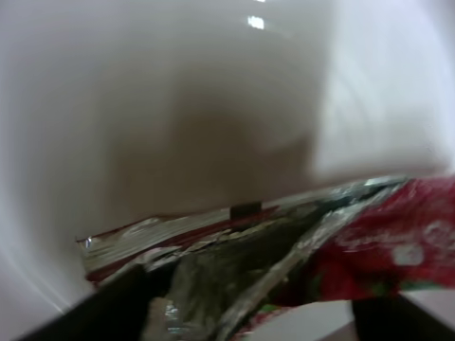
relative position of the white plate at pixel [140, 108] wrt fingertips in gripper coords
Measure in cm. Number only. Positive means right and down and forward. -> (-3.2, -4.9, +2.0)
